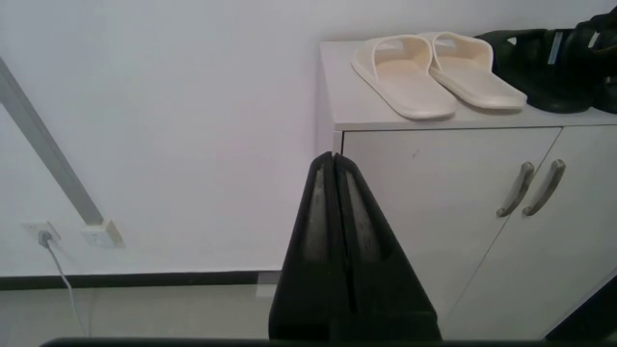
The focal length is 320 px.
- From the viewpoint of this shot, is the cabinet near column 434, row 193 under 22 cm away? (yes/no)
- No.
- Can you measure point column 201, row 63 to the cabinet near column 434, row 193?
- Roughly 40.5 cm.
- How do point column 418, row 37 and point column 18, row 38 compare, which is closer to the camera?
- Point column 418, row 37.
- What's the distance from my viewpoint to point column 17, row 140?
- Roughly 57.2 cm.
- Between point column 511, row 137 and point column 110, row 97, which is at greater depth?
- Point column 110, row 97.
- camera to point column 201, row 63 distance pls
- Roughly 50.7 cm.
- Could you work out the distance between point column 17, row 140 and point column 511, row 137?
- Roughly 78.7 cm.
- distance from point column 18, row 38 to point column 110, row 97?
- Roughly 13.9 cm.
